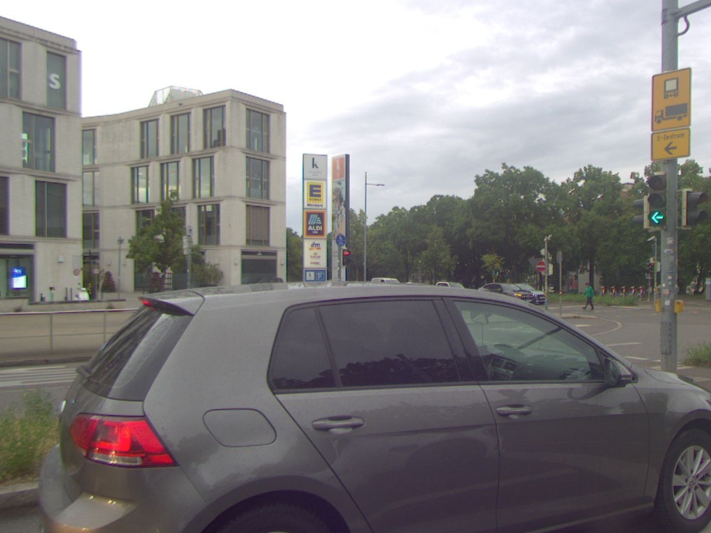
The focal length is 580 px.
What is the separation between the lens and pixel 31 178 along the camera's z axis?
122 ft

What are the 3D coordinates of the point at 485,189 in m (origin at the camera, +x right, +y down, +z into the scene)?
(13.69, -7.70, 60.41)

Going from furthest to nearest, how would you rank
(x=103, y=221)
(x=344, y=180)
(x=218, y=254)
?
(x=103, y=221)
(x=218, y=254)
(x=344, y=180)

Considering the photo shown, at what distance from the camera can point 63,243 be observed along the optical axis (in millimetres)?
38404

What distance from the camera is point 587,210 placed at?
60.6 meters

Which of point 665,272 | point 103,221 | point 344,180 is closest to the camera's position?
point 344,180

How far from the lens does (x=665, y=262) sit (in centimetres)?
5135

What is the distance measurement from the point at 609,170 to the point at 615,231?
675 cm

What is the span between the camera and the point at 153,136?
2138 inches

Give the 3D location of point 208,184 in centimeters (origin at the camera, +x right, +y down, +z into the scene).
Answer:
(-1248, -672, 5051)

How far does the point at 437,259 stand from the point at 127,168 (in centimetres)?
3088

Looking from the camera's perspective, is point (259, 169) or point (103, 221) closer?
point (259, 169)

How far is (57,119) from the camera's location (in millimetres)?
38237

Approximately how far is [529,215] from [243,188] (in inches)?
1218

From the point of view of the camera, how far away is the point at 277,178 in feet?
174

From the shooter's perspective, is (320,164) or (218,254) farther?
(218,254)

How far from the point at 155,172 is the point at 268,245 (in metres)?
12.3

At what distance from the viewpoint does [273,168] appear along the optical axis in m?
52.6

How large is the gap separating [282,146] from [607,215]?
32.2 m

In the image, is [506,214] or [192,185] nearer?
[192,185]

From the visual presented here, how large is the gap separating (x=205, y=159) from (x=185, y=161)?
274 centimetres

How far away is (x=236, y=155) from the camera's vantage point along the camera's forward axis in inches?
1943

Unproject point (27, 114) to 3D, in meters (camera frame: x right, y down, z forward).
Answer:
(-20.12, -8.97, 37.07)
